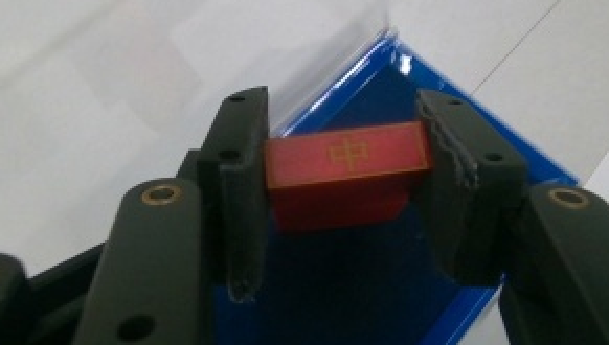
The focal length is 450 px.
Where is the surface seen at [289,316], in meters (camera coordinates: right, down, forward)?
(-0.004, 0.042, 0.131)

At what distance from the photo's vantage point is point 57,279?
0.07 metres

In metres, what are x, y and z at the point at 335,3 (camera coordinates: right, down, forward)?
(0.013, -0.071, 0.188)

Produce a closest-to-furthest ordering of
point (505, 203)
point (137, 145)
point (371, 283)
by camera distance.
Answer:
1. point (505, 203)
2. point (371, 283)
3. point (137, 145)

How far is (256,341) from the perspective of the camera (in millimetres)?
129

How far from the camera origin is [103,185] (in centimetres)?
15.8

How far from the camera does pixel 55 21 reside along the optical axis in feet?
0.59

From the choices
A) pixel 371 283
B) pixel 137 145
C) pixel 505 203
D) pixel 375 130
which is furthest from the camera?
pixel 137 145

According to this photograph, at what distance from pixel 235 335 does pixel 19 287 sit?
77 mm

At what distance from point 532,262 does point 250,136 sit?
2.18 inches

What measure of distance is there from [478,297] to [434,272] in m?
0.01

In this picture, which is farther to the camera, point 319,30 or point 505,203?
point 319,30

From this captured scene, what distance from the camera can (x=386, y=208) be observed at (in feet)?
0.38

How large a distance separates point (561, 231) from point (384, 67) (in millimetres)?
103

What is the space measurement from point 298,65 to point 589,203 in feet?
0.40

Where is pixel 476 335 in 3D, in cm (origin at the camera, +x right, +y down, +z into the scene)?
(5.5, 5.2, 14.4)

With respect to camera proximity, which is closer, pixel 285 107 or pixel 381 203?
pixel 381 203

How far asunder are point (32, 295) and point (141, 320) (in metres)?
0.02

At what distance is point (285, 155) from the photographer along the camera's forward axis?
0.10 metres

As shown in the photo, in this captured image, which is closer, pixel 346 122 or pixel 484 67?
pixel 346 122

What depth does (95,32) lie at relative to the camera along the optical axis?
179mm

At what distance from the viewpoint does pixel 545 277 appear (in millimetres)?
68

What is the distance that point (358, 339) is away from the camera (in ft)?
0.42
